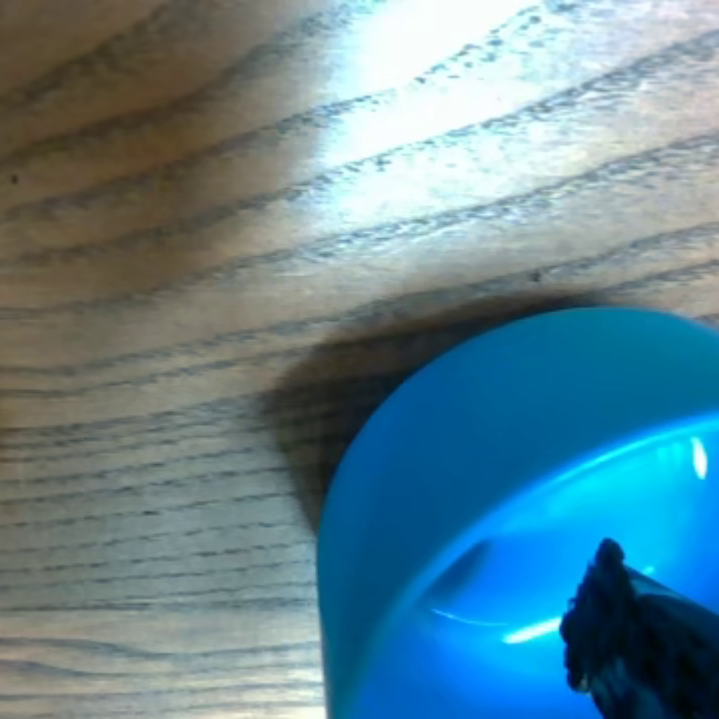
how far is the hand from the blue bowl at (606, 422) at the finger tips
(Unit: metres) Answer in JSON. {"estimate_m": 0.053}
